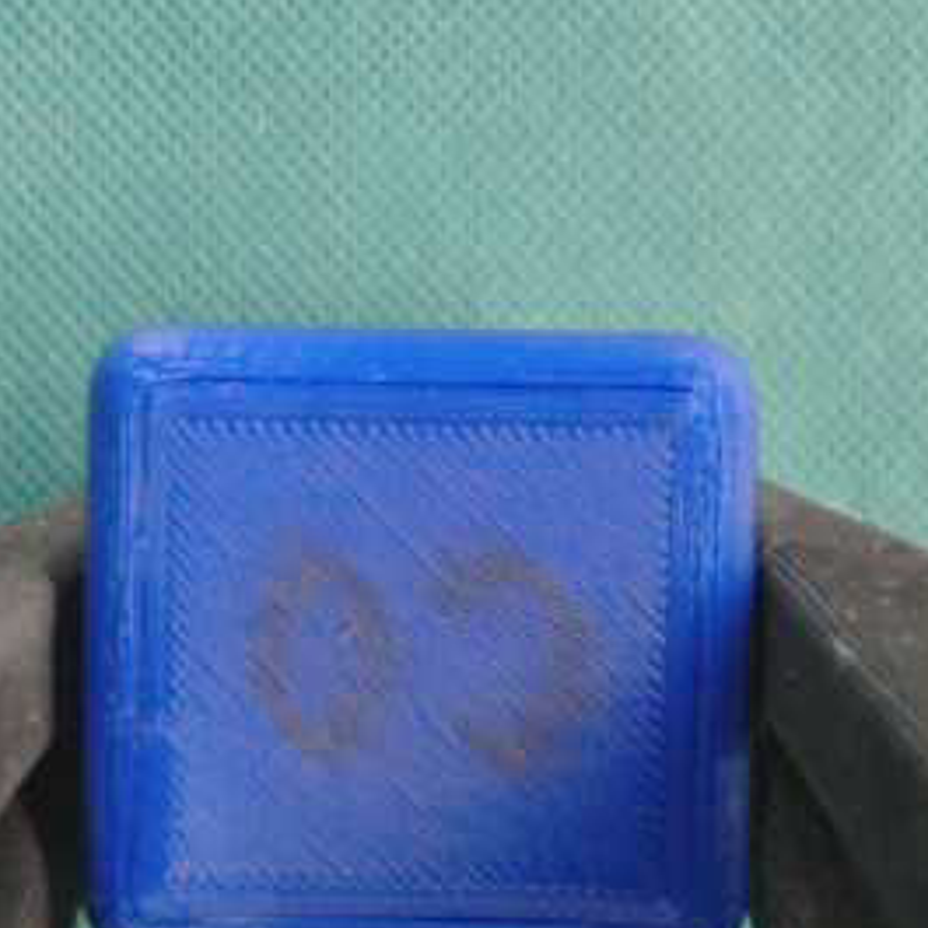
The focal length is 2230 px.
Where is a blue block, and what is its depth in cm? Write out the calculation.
Location: (414, 646)
Endpoints: (88, 643), (746, 655)
Size in pixels = √((746 - 88)² + (655 - 643)²) = 658 px
True size ≈ 3.9 cm
Depth = focal length · true size / size in pixels = 2230 · 3.9 / 658 = 13.2 cm
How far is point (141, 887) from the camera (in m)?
0.130
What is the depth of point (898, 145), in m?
0.184
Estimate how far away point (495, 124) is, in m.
0.184
